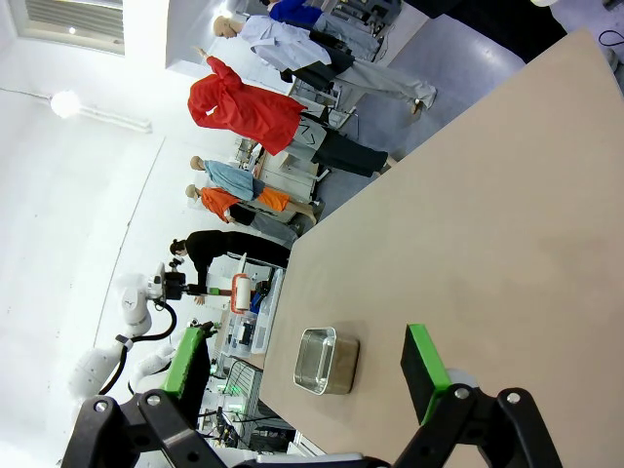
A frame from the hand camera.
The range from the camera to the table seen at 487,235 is 1.3 feet.
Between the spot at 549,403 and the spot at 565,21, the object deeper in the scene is the spot at 565,21.
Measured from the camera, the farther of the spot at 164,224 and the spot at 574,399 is the spot at 164,224.
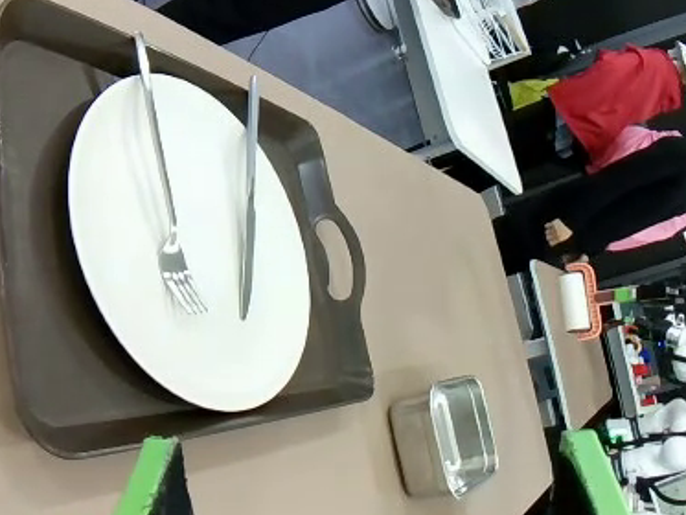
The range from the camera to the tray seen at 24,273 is 1.2 feet.
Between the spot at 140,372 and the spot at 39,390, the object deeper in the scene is the spot at 140,372.
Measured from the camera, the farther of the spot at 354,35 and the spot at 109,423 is the spot at 354,35.
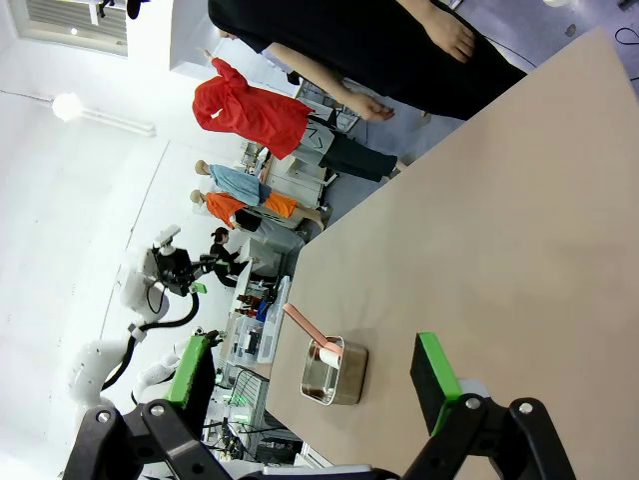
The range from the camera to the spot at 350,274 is 2.7 feet.
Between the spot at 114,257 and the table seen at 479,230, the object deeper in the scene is the spot at 114,257.
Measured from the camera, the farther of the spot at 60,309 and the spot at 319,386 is the spot at 60,309.
